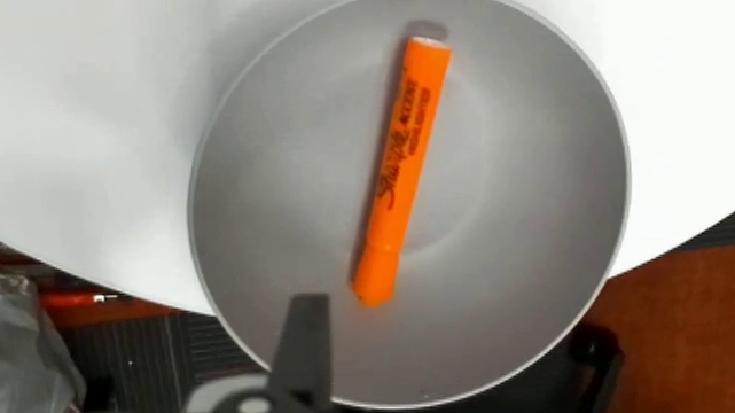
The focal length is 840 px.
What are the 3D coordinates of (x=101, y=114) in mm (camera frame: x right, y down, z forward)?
(-109, -38, 351)

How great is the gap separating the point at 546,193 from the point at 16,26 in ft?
0.749

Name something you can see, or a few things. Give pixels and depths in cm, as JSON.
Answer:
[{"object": "marker", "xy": [399, 171], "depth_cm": 35.4}, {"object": "bowl", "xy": [549, 193], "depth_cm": 37.2}]

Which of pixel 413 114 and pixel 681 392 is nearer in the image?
pixel 413 114

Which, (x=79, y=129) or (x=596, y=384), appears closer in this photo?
(x=79, y=129)

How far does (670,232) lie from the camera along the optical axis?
426 mm

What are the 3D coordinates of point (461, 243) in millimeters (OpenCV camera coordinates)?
(44, 18, 391)

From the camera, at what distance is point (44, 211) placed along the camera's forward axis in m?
0.360

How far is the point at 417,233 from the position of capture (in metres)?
0.391

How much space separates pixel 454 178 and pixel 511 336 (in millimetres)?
77

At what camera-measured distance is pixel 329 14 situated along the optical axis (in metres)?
0.298

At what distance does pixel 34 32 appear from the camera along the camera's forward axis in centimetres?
33.5

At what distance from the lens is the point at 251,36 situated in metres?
0.351

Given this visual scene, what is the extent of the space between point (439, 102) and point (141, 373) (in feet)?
3.401

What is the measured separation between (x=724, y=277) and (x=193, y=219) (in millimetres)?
1268

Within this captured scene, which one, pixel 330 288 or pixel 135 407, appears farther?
pixel 135 407

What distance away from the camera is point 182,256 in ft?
1.245

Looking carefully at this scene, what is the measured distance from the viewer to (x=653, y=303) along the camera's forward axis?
137.2 centimetres
